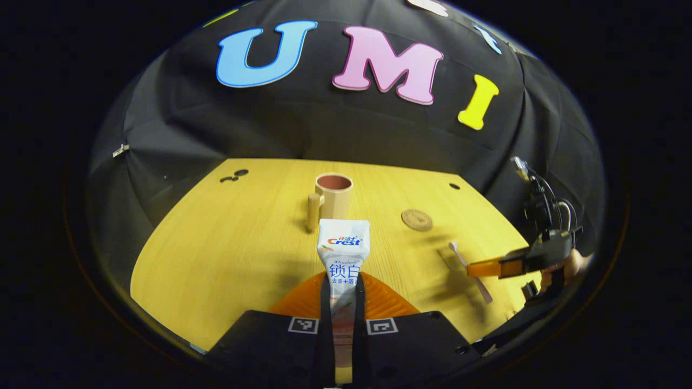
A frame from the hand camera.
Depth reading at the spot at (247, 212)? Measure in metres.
0.339

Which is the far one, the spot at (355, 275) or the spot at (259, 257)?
spot at (259, 257)

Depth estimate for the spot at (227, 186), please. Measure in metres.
0.419

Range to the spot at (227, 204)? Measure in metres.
0.351

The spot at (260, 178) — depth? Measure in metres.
0.485

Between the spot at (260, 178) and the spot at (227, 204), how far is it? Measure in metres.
0.163

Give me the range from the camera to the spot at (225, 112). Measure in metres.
0.419

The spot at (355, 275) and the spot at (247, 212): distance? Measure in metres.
0.319

